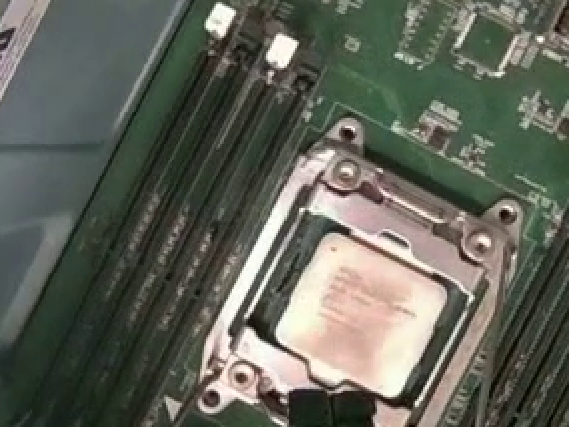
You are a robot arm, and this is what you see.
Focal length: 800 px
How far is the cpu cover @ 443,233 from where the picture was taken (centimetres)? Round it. Roughly 25 centimetres from the viewpoint.
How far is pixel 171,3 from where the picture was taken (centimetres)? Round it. Roughly 23 centimetres from the viewpoint.
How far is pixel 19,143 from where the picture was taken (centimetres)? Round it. Roughly 17 centimetres from the viewpoint.
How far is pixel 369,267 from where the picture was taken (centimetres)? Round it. Roughly 25 centimetres from the viewpoint.
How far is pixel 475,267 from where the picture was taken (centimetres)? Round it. Roughly 25 centimetres from the viewpoint.
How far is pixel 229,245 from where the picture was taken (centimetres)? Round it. Roughly 25 centimetres from the viewpoint.
